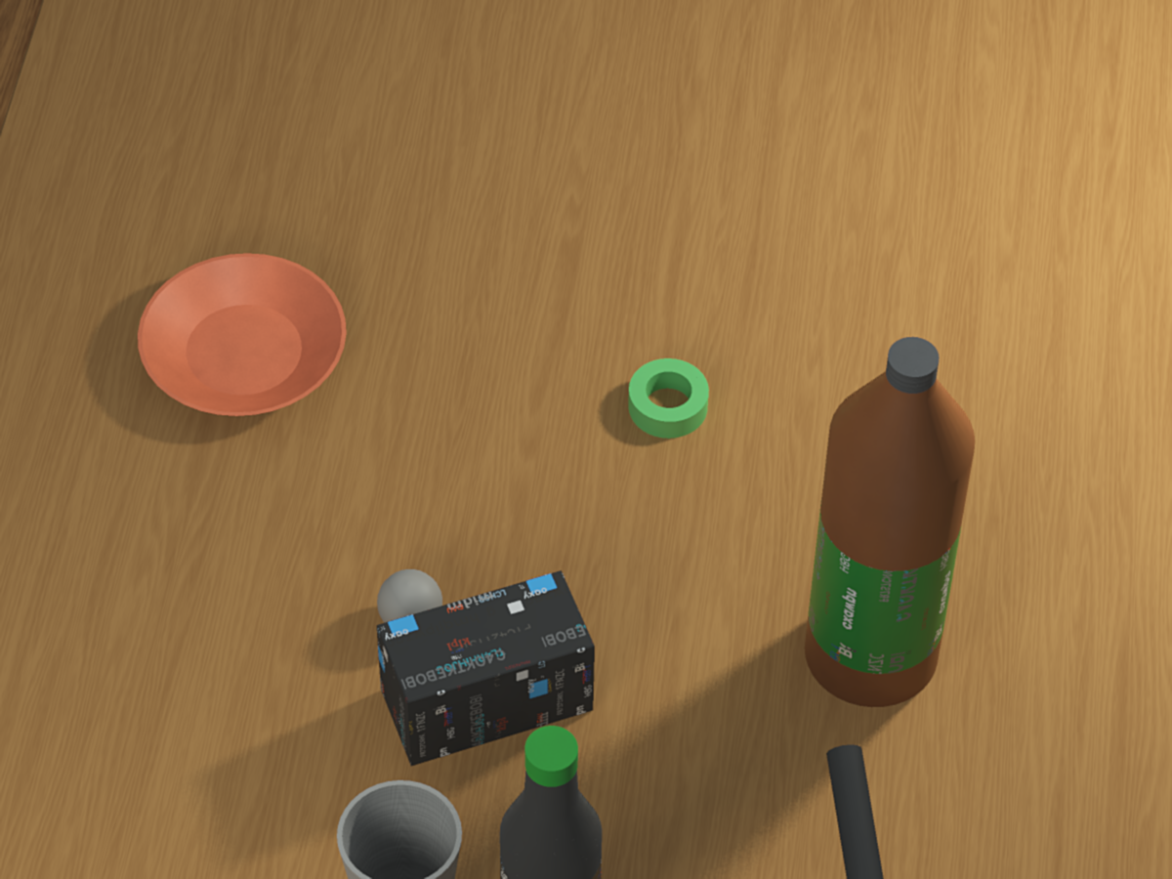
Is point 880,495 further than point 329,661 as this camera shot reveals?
No

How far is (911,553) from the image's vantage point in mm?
2065

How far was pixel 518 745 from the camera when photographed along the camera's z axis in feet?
7.157

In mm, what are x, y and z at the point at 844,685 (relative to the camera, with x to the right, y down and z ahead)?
(167, 159, 2191)

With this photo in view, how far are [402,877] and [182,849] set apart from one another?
14.3 centimetres

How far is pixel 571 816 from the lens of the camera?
194.7cm

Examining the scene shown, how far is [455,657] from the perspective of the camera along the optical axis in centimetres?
213.0

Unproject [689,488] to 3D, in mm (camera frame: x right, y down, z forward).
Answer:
(70, 34, 2306)

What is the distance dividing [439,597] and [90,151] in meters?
0.491

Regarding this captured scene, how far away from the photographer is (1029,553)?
2277 mm

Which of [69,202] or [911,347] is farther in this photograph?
[69,202]

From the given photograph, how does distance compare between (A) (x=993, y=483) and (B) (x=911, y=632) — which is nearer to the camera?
(B) (x=911, y=632)

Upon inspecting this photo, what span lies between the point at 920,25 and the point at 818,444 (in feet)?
1.338

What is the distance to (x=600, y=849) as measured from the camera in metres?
1.984

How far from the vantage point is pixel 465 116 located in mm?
2508

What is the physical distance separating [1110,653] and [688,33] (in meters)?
0.618

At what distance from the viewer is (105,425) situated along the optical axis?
2.332 metres
